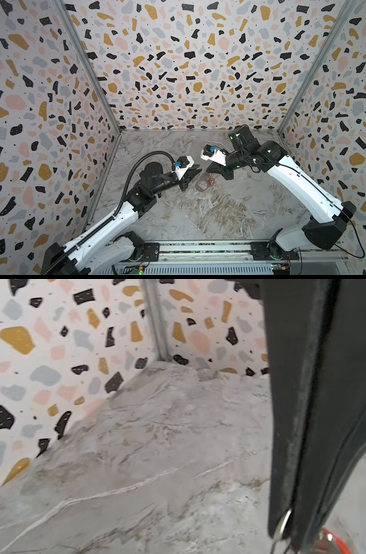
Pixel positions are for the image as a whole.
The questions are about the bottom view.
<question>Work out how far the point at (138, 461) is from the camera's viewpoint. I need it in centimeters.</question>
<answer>62.7 cm.</answer>
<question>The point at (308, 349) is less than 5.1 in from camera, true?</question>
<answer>Yes.</answer>
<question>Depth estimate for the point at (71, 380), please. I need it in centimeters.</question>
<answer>75.4 cm.</answer>
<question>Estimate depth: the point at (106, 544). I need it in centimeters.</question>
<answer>50.8 cm.</answer>
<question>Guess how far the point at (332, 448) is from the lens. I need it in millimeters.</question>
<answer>96 mm.</answer>
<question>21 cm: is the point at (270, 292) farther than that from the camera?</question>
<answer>No.</answer>
